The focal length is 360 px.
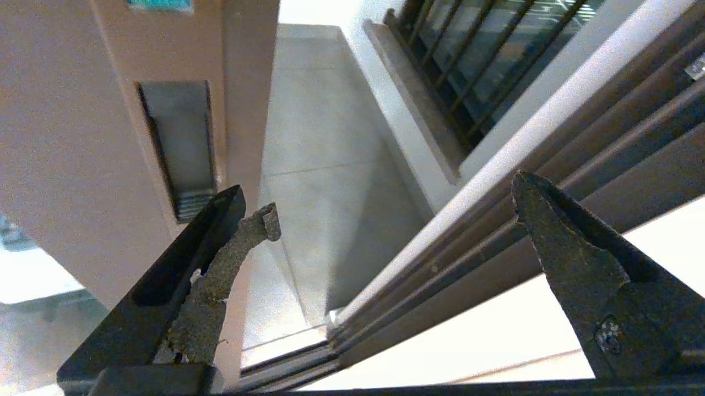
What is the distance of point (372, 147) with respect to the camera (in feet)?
5.172

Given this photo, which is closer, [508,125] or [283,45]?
[508,125]

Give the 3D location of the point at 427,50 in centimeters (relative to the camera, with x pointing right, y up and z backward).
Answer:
(30.2, 63.3, -150.0)

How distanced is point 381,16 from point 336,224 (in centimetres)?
94.6

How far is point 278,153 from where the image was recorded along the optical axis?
55.77 inches

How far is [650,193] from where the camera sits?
11.88 inches

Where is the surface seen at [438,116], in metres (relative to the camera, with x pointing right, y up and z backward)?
(0.322, 0.330, -1.389)

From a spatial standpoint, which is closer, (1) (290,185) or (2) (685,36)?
(2) (685,36)

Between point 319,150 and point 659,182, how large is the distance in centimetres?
127.1

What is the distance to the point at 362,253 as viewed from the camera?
1347mm

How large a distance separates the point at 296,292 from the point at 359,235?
0.325 meters

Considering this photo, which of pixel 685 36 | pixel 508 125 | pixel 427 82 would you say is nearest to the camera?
pixel 685 36

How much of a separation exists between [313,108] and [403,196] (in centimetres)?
55.2

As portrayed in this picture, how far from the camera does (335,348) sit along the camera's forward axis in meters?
1.140

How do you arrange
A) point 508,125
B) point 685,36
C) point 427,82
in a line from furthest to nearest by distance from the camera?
point 427,82
point 508,125
point 685,36

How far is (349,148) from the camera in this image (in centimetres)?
153.7

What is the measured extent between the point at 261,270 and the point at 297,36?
3.775ft

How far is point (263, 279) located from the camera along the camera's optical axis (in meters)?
1.191

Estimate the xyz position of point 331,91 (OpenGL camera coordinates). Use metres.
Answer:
(-0.111, 0.507, -1.644)

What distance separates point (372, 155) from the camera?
5.119ft

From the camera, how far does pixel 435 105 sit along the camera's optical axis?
55.65 inches

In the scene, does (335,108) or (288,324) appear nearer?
(288,324)

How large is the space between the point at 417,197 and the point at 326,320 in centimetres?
63.3
